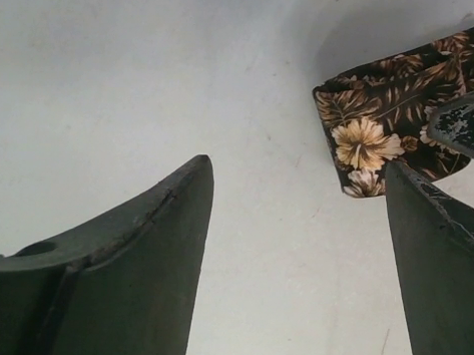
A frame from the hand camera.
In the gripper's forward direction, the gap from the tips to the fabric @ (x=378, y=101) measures 1.8 in.
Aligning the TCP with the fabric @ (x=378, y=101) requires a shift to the right.
